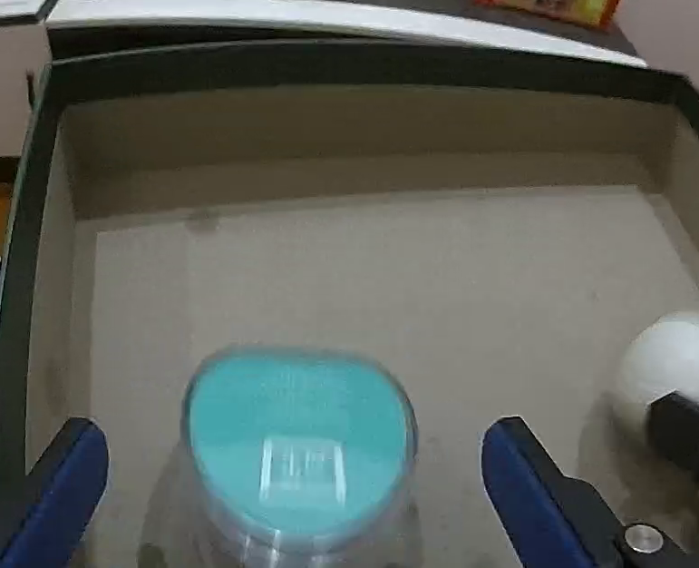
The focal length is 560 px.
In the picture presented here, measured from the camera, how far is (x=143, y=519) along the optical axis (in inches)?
5.35

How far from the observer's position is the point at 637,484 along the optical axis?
6.54 inches

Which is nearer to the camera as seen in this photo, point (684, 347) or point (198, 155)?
point (684, 347)

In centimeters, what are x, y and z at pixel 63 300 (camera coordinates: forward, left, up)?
(15.4, 8.7, -0.5)

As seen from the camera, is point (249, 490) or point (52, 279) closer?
point (249, 490)

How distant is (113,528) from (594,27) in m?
1.24

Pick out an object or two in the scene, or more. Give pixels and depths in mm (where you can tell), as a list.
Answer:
- shallow tray (23, 222): 125 mm
- teal-lidded clear box (299, 449)

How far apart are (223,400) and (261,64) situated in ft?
0.38

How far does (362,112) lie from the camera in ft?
0.67

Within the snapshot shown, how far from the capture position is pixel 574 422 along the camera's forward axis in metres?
0.18

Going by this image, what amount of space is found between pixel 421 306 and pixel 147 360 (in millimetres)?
92

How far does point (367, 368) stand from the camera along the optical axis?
5.29 inches

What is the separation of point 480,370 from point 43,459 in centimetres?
13.6

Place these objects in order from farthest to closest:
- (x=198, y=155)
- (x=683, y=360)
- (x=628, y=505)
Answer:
(x=198, y=155) → (x=628, y=505) → (x=683, y=360)

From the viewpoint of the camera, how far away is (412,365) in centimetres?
17.7

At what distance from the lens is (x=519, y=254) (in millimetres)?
211

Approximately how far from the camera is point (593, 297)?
0.21 meters

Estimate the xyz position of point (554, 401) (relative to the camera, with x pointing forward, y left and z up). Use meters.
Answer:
(0.179, -0.070, -0.040)
